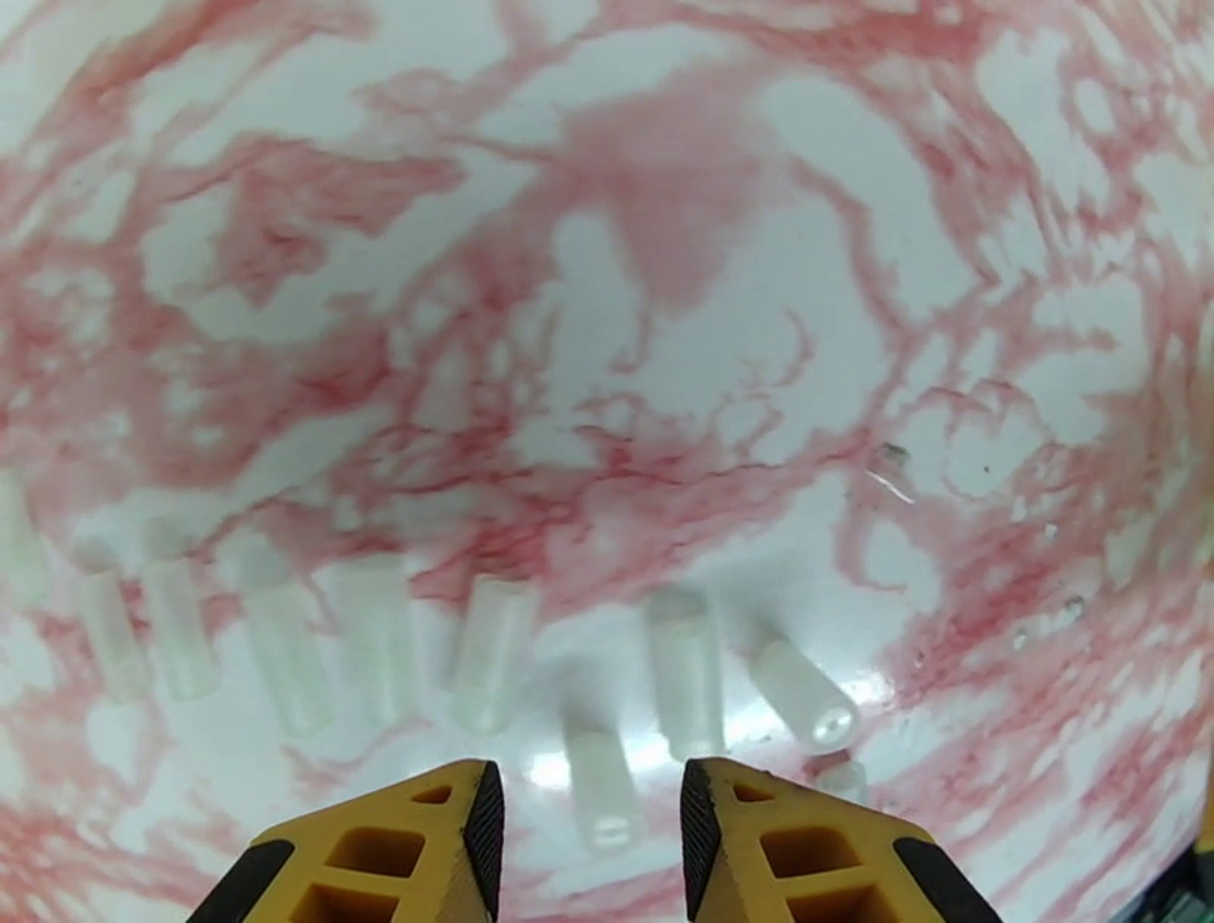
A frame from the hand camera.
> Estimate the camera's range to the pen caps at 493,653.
15 centimetres
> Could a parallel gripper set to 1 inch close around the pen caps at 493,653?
yes
